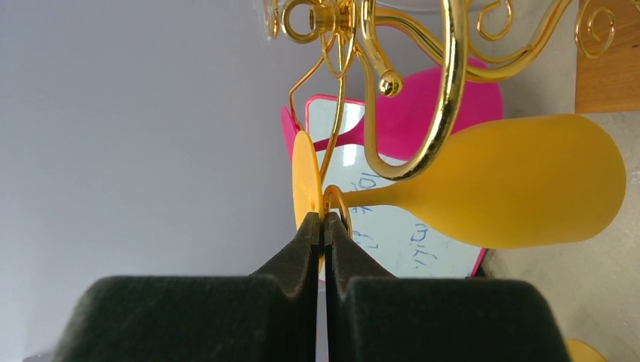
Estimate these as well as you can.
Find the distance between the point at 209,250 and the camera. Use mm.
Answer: I'd estimate 709 millimetres.
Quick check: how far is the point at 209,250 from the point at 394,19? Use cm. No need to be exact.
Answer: Close to 65 centimetres.
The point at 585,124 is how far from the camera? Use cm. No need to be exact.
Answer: I'd say 16 centimetres.
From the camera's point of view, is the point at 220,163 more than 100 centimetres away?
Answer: no
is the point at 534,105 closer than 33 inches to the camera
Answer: yes
